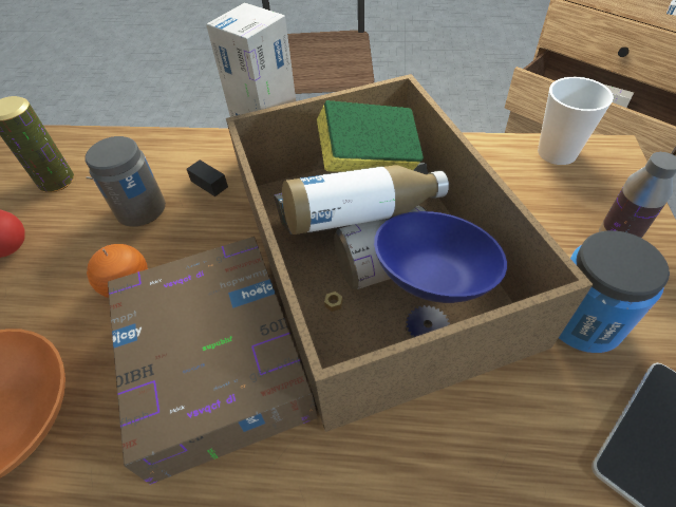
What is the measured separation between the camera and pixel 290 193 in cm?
47.8

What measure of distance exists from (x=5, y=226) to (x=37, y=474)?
31.8 cm

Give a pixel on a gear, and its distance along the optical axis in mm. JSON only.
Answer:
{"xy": [425, 318], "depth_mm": 531}

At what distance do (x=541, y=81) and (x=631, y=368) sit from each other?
1.168 metres

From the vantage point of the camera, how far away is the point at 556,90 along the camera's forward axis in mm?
665

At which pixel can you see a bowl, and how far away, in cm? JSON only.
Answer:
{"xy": [439, 257], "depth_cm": 52.0}

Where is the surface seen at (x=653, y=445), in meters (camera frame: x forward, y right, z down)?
(0.439, 0.293, 0.178)

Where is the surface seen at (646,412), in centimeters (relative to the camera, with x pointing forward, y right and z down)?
(45.8, 30.0, 15.4)

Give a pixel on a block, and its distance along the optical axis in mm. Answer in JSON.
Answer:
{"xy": [207, 177], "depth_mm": 677}

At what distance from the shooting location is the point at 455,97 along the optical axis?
7.995ft

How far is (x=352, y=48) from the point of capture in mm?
1892

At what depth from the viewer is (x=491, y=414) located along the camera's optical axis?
18.56 inches

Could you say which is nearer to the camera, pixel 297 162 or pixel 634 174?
pixel 634 174

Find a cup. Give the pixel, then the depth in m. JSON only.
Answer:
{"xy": [570, 121], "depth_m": 0.632}

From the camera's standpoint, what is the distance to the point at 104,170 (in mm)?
575

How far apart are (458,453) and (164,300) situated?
1.096ft

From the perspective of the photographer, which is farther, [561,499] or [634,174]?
[634,174]

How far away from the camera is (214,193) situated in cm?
68.4

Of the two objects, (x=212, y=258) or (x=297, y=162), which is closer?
(x=212, y=258)

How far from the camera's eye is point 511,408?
0.475 metres

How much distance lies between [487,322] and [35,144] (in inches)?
24.80
